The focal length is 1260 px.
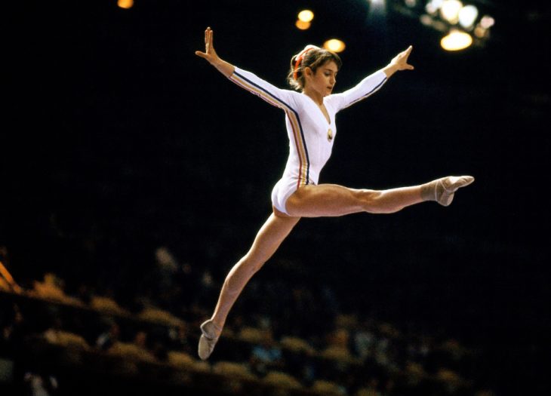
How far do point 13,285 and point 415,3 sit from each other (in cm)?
513

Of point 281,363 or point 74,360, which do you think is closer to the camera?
point 74,360

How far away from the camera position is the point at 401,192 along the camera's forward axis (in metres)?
6.24

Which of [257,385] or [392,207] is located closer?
[392,207]

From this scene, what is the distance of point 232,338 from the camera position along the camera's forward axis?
1277 cm

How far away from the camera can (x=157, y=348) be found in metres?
12.4

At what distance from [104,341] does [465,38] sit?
517 cm

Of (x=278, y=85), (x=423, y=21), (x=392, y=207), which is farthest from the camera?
(x=278, y=85)

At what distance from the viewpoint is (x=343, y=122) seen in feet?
58.2

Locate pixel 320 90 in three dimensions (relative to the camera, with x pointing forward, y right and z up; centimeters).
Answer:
(713, 25, 61)

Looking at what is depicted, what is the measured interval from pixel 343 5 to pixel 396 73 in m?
3.64

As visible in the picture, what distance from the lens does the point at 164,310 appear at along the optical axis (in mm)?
13680

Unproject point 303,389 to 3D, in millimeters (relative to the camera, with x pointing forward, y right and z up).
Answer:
(12773, 280, -1948)

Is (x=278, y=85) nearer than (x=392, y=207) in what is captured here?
No

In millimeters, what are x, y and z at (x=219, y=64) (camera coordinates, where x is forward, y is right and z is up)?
(6402, -286, 681)

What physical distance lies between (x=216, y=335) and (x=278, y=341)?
277 inches

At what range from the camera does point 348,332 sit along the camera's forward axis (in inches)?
628

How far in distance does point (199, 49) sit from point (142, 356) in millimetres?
4762

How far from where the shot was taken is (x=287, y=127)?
23.7 ft

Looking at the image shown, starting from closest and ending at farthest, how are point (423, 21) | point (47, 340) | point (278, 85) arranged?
1. point (47, 340)
2. point (423, 21)
3. point (278, 85)

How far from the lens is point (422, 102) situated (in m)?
17.2

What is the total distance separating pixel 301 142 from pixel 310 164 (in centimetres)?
14

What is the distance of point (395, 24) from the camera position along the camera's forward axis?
1365 cm
